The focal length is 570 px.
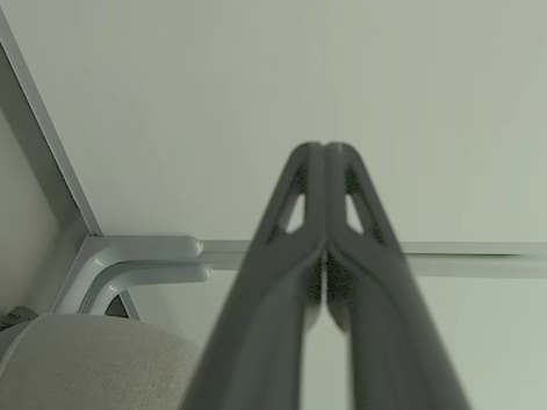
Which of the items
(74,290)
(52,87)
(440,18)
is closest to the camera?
(440,18)

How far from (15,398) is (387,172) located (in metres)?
0.490

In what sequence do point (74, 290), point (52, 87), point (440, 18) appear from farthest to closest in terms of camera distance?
point (74, 290) > point (52, 87) > point (440, 18)

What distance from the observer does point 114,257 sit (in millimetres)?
925

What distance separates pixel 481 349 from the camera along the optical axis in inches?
37.49

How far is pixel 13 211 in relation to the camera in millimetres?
814

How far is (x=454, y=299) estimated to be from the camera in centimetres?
87.5

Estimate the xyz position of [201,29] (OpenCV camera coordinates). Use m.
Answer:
(-0.080, -0.197, 0.624)

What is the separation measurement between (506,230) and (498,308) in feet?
0.532

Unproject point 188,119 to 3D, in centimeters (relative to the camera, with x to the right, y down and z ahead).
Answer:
(-10.6, -10.9, 71.7)

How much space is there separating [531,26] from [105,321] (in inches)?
23.57

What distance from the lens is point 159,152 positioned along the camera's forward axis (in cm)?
76.4

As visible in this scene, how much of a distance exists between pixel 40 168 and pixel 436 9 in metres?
0.623

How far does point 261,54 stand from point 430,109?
0.208 meters

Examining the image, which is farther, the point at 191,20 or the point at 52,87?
the point at 52,87

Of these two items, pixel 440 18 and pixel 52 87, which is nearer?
pixel 440 18

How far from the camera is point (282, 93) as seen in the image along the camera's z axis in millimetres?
671

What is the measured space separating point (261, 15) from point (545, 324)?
651 mm

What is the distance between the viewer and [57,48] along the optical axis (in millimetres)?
669

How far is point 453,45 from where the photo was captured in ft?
1.935

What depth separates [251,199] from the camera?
798 millimetres

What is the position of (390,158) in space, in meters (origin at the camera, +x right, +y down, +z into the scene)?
(0.150, -0.060, 0.716)
